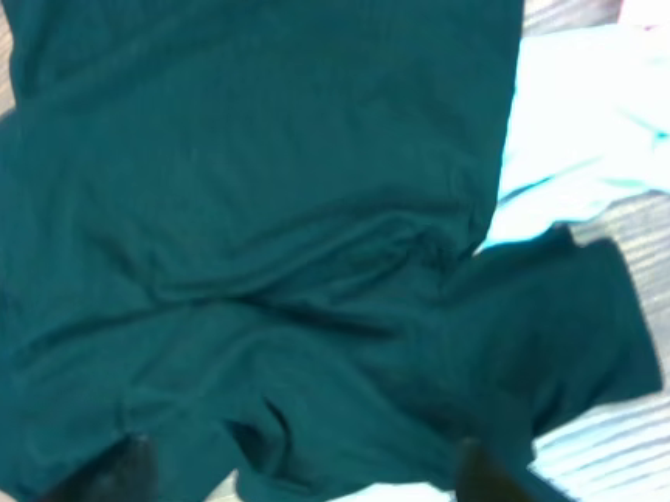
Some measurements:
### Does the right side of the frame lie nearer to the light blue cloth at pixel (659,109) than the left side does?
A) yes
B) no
A) yes

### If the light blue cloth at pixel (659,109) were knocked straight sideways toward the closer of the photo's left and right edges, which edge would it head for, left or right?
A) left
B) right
B) right

